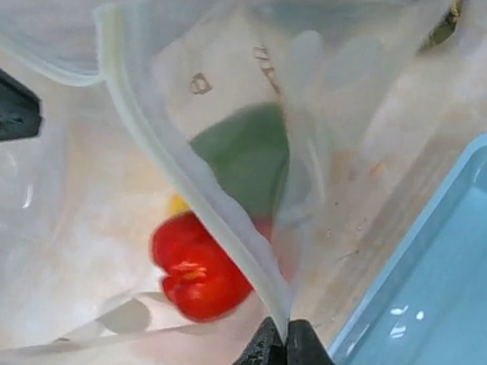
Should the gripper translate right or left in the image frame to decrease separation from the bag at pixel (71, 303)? left
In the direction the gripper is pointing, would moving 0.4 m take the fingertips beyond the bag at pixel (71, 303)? yes
